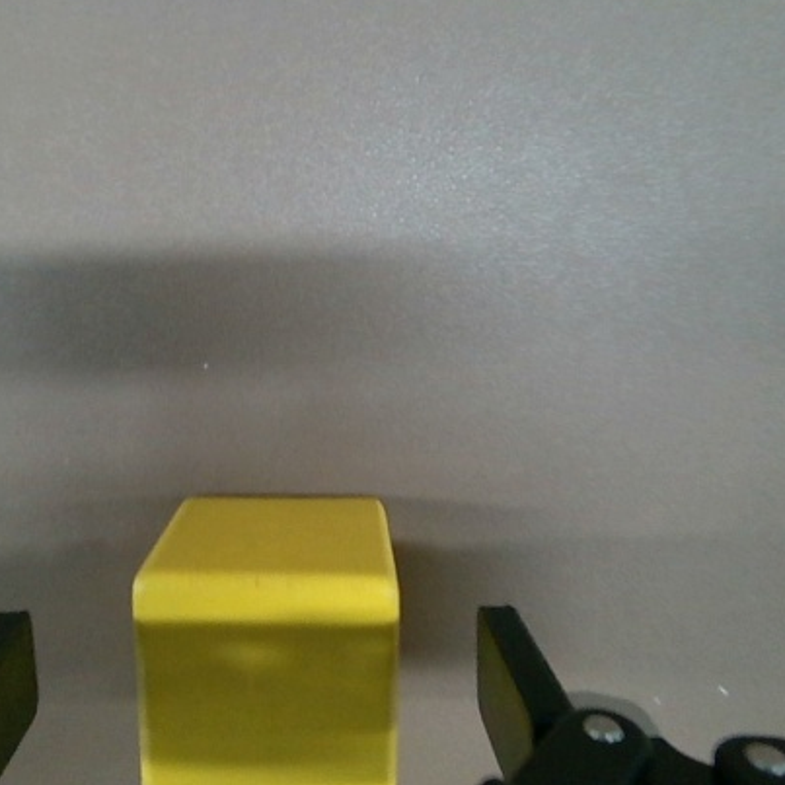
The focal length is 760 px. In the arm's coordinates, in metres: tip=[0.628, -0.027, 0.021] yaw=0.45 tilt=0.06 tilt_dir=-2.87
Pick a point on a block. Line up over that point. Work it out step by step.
Block: at (267, 663)
Where the gripper would land: (257, 626)
Offset right in the picture ≈ 0.004 m
Offset up in the picture ≈ 0.007 m (measured parallel to the ground, though from here the point appears below the landing spot)
Picture right, in the arm's axes = (cos(yaw), sin(yaw)) = (cos(0.45), sin(0.45)) = (0.900, 0.435)
Picture up, in the arm's axes = (-sin(yaw), cos(yaw)) = (-0.435, 0.900)
Move = offset right × picture right + offset up × picture up = 0.004 × (0.900, 0.435) + 0.007 × (-0.435, 0.900) = (0.001, 0.008) m
Target = tip + move = (0.628, -0.027) + (0.001, 0.008) = (0.629, -0.019) m
Distance to move = √(0.001² + 0.008²) = 0.008 m
Lined up to begin with (within 0.02 m)? 0.008 < 0.02, so yes
